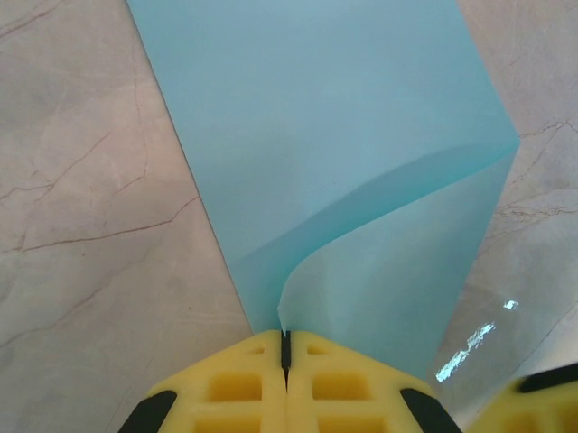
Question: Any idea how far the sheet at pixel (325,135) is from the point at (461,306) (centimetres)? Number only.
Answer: 7.6

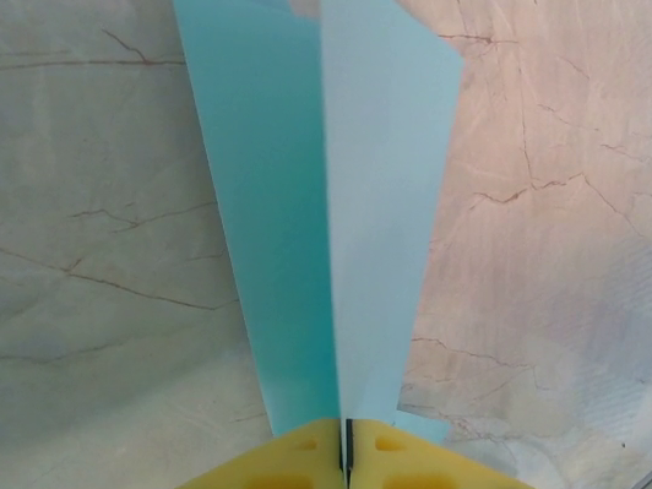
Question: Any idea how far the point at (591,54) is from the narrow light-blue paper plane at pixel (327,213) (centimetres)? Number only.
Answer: 12.8

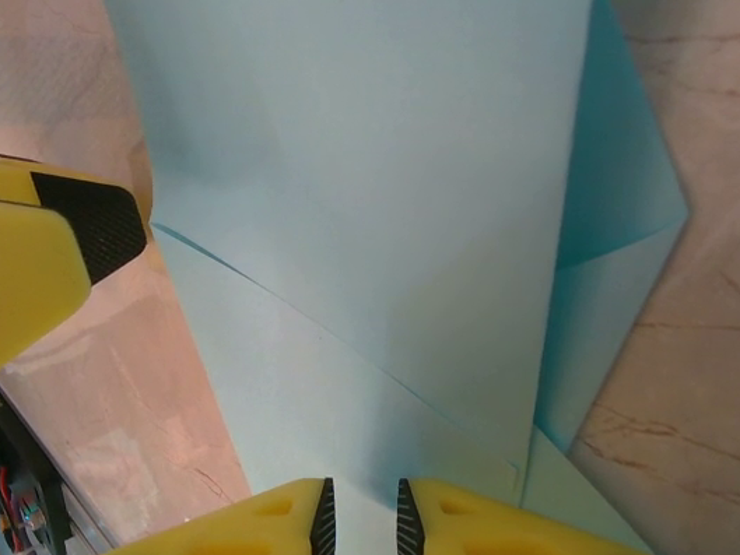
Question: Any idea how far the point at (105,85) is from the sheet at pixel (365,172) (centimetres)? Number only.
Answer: 8.5

